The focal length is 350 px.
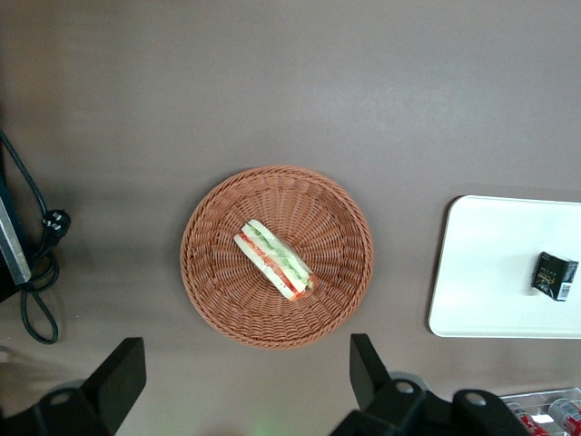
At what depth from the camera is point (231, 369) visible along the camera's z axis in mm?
635

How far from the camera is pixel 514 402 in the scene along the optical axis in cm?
71.0

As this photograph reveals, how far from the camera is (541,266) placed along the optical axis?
63.5 cm

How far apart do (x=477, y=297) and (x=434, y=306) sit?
0.084m

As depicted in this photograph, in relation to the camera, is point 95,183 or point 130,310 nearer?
point 95,183

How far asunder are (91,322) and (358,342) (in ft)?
1.950

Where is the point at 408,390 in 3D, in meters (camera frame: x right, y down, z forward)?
(0.034, 0.049, 0.103)

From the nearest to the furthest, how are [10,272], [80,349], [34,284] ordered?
[10,272]
[34,284]
[80,349]

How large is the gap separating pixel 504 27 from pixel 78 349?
869 mm

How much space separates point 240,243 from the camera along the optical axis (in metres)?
0.547

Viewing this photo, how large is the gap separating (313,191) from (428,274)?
268 millimetres

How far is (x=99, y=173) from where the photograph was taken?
53.5 centimetres

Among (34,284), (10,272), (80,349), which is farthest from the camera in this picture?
(80,349)

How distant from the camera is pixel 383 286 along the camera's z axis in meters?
0.626

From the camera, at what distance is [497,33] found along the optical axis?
0.543 metres

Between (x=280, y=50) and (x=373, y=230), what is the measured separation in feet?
1.051

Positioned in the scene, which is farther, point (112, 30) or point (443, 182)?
point (443, 182)

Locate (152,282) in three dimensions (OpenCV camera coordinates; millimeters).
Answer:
(-232, 98, 583)

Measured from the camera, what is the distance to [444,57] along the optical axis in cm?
54.4

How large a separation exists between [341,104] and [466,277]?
38.0 cm

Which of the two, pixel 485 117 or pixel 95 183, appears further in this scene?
pixel 485 117

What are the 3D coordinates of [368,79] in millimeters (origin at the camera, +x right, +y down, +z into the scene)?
(116, -221, 541)

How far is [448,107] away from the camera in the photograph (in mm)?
562
